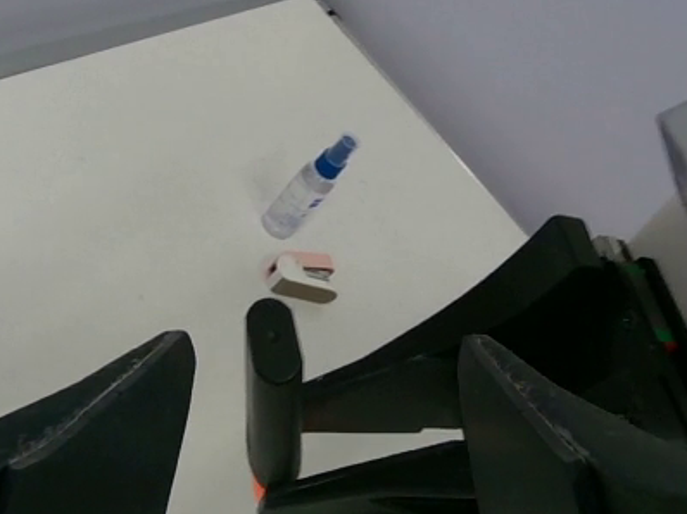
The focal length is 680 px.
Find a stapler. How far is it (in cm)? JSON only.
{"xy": [302, 276], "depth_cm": 58.6}
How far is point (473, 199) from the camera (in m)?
0.838
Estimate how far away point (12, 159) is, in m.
0.515
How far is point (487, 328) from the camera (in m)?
0.200
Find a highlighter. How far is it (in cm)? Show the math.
Location: (271, 394)
Endpoints: (245, 394), (301, 394)
Apparent span = 301 - 245 = 56 px
True span ~ 1.4 cm
Distance from the camera = focal length * true span / apparent span = 680 * 1.4 / 56 = 17.0 cm
